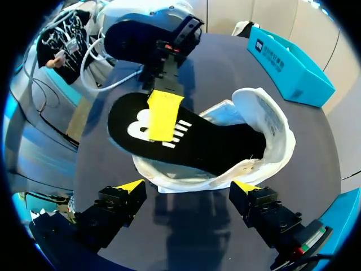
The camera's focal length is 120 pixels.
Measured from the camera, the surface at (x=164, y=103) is 0.089 m away.
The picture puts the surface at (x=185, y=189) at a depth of 0.122 m.
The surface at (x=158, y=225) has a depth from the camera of 0.170 m.
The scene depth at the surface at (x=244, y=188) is 0.086 m.
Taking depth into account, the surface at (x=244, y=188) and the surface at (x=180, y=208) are 0.141 m apart.
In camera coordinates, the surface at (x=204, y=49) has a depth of 0.397 m.
